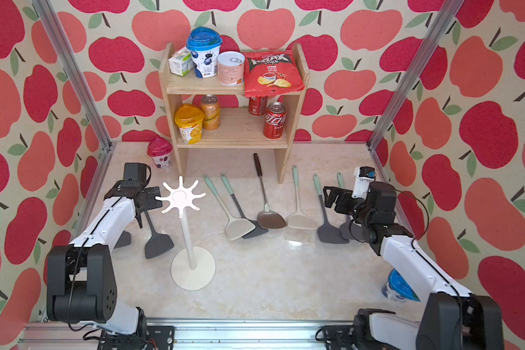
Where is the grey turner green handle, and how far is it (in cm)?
(329, 235), 92.5 cm
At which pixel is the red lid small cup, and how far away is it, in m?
(160, 148), 1.086 m
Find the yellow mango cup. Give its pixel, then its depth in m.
(189, 117), 0.866 m
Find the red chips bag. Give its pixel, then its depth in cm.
(266, 74), 76.0 cm
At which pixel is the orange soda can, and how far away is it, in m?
(210, 103), 0.903 m
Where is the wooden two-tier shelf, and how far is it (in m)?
(238, 128), 0.988 m
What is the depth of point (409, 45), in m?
0.935
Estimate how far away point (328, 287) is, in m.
0.847
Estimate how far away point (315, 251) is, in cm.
92.9
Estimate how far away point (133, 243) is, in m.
0.942
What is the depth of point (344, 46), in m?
0.954
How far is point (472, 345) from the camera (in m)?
0.421
